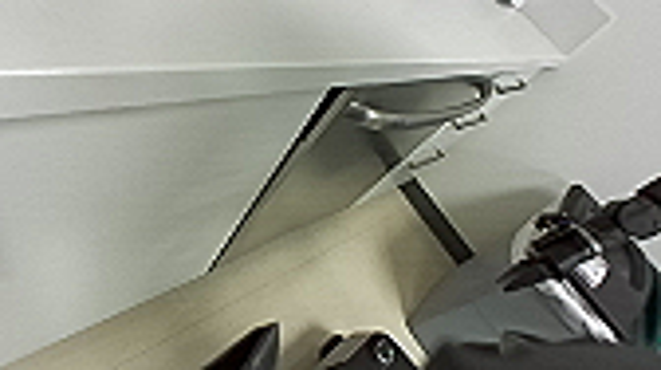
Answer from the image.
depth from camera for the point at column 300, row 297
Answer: 48.3 inches
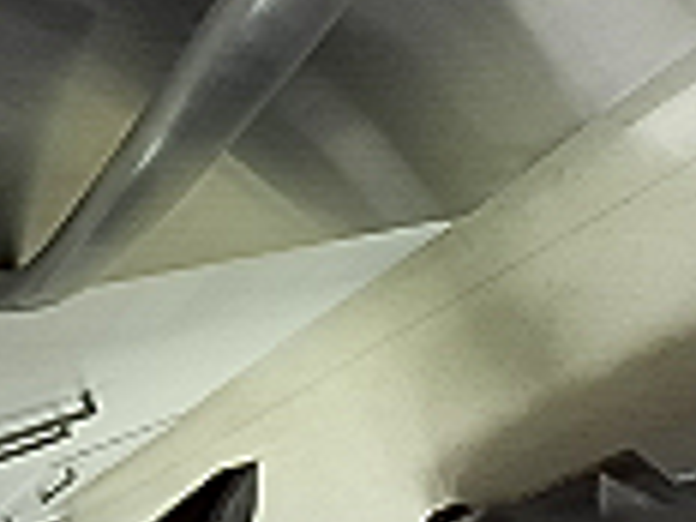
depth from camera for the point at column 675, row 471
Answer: 21.8 inches
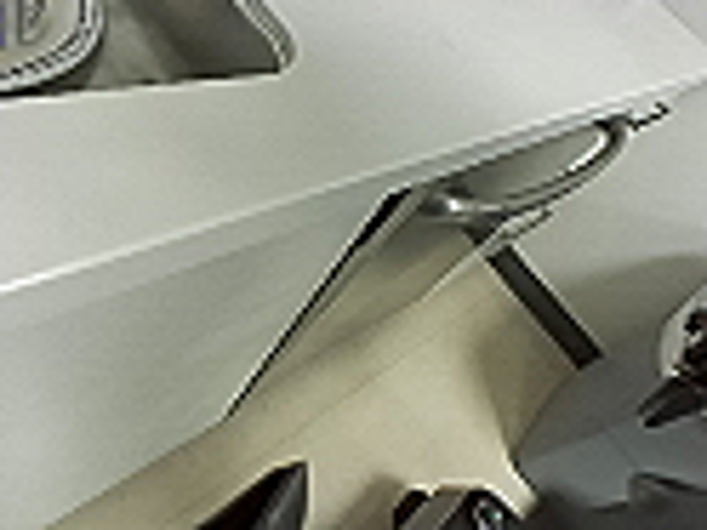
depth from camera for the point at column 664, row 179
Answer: 53.0 inches
